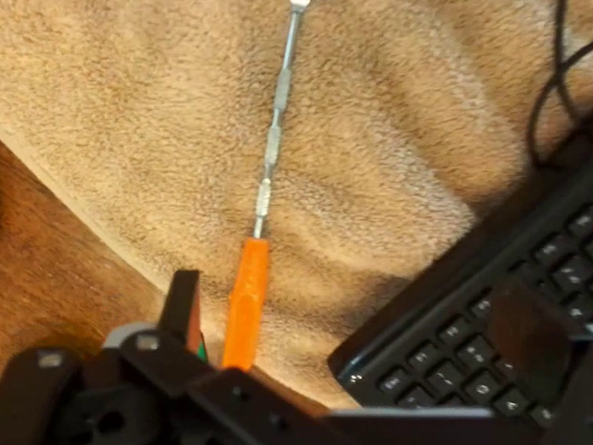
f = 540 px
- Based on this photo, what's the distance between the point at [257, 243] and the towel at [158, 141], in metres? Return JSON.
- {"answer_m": 0.073}
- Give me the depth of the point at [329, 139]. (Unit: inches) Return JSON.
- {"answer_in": 10.8}
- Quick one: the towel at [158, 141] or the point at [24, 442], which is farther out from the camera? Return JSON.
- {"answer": "towel at [158, 141]"}
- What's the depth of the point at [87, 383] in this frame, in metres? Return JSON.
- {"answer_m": 0.105}
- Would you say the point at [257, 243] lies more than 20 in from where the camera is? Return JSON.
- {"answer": false}
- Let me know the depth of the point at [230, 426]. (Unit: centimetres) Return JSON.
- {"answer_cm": 8.2}
